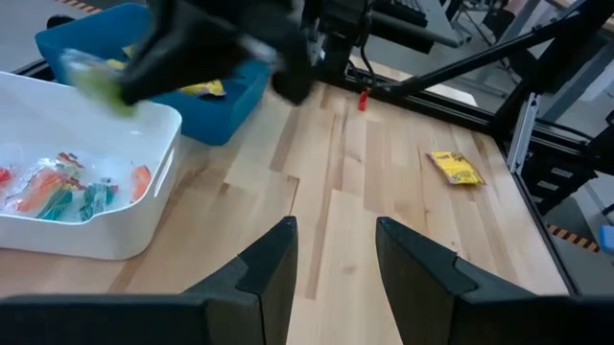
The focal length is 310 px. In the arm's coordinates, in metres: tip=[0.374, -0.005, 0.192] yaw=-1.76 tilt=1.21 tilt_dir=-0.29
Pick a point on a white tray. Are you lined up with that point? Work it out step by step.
White tray: pixel (50, 116)
Spot straight below the gripper: below the picture
Error right in the picture ≈ -0.247 m
Error up in the picture ≈ 0.204 m
Picture right, in the arm's axes = (cos(yaw), sin(yaw)) = (cos(-1.76), sin(-1.76)) = (-0.188, -0.982)
Picture up, in the arm's axes = (-sin(yaw), cos(yaw)) = (0.982, -0.188)
Move = error right × picture right + error up × picture up = -0.247 × (-0.188, -0.982) + 0.204 × (0.982, -0.188) = (0.247, 0.204) m
New position = tip + move = (0.374, -0.005) + (0.247, 0.204) = (0.621, 0.199) m
Length of the move = √(0.247² + 0.204²) = 0.320 m
Lined up (within 0.02 m)? 0.320 ≥ 0.02, so no
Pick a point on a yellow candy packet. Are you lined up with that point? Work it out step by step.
Yellow candy packet: pixel (461, 173)
Spot straight below the gripper: below the picture
Error right in the picture ≈ 0.285 m
Error up in the picture ≈ 0.304 m
Picture right, in the arm's axes = (cos(yaw), sin(yaw)) = (cos(-1.76), sin(-1.76)) = (-0.188, -0.982)
Picture up, in the arm's axes = (-sin(yaw), cos(yaw)) = (0.982, -0.188)
Move = error right × picture right + error up × picture up = 0.285 × (-0.188, -0.982) + 0.304 × (0.982, -0.188) = (0.245, -0.337) m
New position = tip + move = (0.374, -0.005) + (0.245, -0.337) = (0.619, -0.342) m
Length of the move = √(0.245² + (-0.337)²) = 0.417 m
Lined up (within 0.02 m)? 0.417 ≥ 0.02, so no
